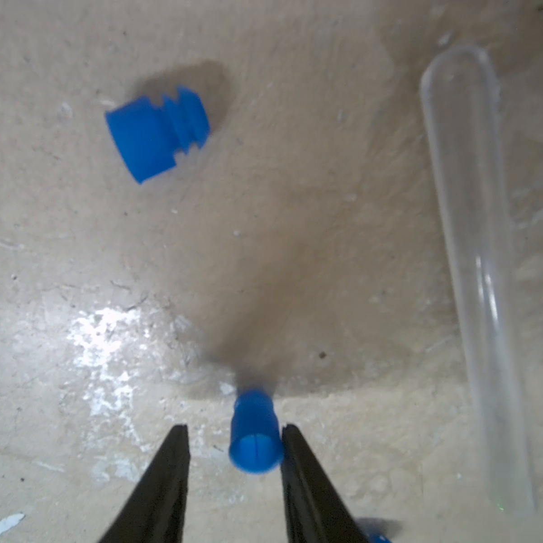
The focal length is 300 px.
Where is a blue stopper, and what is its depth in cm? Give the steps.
Location: (255, 435)
Opposite edges: (230, 431), (279, 431)
Apparent size = 279 - 230 = 49 px
True size ≈ 1.5 cm
Depth = focal length × true size / apparent size = 300 × 1.5 / 49 = 9.2 cm
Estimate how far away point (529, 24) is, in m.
0.072
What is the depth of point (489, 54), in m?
0.074
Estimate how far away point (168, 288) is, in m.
0.093
